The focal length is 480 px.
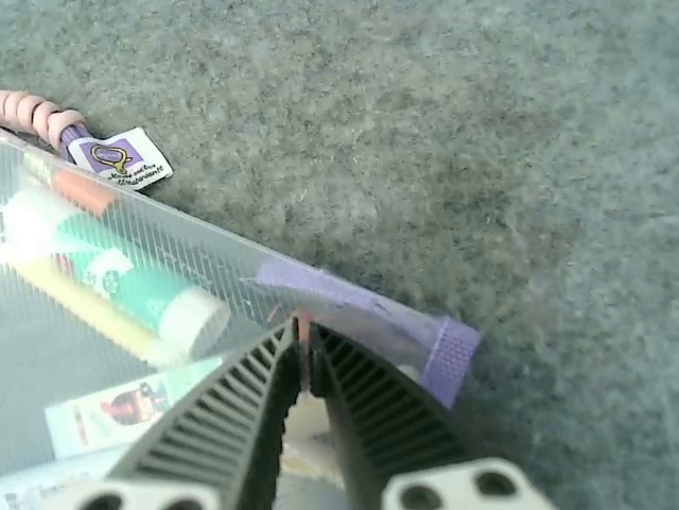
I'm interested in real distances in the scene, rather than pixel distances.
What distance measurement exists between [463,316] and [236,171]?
86 millimetres

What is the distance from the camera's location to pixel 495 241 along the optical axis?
147mm

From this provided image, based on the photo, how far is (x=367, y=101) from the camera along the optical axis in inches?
6.33

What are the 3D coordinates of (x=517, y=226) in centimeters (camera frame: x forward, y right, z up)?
(14.7, 5.7, 0.7)

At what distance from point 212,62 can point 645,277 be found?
0.158 metres

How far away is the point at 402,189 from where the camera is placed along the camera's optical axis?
151 mm

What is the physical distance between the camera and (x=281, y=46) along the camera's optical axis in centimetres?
17.4

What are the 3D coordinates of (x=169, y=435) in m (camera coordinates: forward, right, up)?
(0.092, -0.031, -0.035)

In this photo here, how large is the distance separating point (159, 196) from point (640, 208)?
0.497ft

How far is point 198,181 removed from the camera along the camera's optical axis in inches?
6.36

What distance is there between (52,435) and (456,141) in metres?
0.152

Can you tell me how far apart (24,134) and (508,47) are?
173 mm

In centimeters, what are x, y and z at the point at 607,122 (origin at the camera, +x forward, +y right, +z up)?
(15.2, 8.7, 4.0)

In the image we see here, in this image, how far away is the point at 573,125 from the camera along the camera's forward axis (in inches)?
5.99

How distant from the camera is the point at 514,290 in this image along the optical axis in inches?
5.67

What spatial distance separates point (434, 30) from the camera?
0.551 feet

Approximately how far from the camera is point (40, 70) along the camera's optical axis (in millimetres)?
177

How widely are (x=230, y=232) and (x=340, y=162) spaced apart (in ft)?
0.138
